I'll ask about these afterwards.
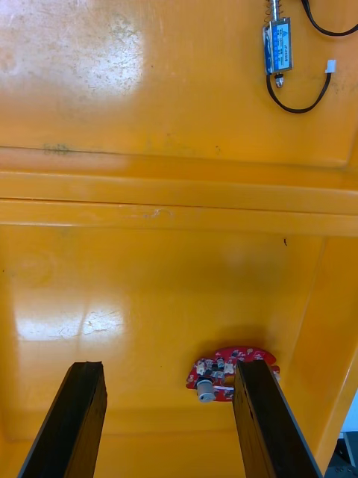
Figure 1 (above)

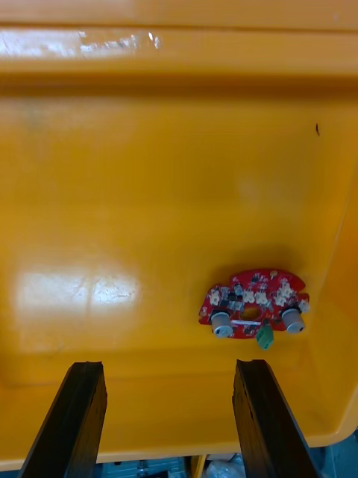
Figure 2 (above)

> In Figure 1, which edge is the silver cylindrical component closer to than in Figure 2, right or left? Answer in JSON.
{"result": "left"}
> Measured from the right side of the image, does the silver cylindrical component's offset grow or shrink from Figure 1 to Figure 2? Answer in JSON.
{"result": "shrink"}
